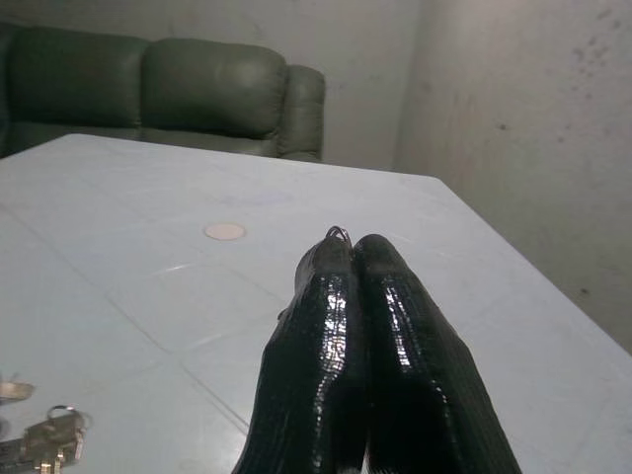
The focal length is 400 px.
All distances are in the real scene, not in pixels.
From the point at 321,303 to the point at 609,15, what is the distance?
81.0 centimetres

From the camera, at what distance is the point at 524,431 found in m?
0.256

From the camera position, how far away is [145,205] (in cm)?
53.7

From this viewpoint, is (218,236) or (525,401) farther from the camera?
(218,236)

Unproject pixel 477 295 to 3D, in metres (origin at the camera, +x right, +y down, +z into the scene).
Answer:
(0.173, 0.070, 0.414)

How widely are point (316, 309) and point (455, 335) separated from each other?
0.080 ft

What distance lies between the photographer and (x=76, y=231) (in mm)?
444

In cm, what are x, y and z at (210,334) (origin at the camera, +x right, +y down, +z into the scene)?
(-7.9, 8.2, 31.1)

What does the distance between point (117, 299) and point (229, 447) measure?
0.580ft

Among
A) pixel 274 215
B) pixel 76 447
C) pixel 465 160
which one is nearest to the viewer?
pixel 76 447

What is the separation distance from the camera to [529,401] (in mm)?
281

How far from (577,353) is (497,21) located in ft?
2.916

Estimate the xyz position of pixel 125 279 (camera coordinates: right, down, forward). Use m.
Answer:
(-0.172, 0.047, 0.368)

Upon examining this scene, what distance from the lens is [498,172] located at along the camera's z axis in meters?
0.880

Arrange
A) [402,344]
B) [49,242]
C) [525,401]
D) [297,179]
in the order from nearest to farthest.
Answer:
[402,344] < [525,401] < [49,242] < [297,179]

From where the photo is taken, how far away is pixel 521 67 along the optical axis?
2.746ft

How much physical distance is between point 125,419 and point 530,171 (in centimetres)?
80.3

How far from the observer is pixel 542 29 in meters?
0.794

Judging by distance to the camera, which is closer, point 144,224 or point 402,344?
point 402,344

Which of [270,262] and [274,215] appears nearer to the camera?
[270,262]

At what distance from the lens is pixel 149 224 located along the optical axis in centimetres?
48.3

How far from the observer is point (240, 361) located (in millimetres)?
286

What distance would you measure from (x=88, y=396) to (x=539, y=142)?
82.7 cm
